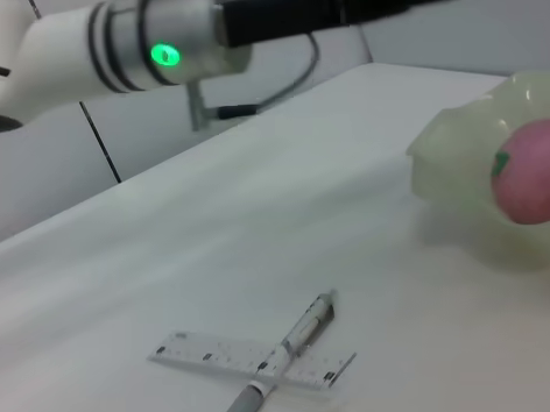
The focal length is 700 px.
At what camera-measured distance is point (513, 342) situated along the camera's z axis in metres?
0.362

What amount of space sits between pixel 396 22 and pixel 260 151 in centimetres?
22.9

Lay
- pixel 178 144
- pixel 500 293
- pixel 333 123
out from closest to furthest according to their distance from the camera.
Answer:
pixel 500 293 < pixel 333 123 < pixel 178 144

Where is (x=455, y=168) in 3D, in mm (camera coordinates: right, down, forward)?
(122, -26, 484)

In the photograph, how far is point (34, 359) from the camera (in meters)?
0.515

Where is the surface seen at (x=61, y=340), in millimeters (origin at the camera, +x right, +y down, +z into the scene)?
(-160, 101, 527)

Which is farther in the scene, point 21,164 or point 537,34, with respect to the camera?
point 21,164

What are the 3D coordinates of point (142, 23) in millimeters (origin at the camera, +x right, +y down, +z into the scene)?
(-79, -110, 420)

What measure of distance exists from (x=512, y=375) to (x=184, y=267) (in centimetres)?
29.1

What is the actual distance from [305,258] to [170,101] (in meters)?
0.418

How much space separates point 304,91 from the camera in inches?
35.75

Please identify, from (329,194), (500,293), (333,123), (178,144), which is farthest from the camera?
(178,144)

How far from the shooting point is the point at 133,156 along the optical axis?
871mm

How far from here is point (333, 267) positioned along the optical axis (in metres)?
0.487

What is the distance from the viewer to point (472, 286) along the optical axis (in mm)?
416

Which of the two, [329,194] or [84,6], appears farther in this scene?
[84,6]

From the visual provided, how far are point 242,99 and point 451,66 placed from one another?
26.1cm

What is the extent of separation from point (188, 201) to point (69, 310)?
0.171 m

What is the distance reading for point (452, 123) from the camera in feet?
1.652

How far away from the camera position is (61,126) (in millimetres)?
822

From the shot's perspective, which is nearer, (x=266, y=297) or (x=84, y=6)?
(x=266, y=297)

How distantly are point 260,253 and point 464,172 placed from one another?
0.161 m

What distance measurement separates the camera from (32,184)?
0.814 m
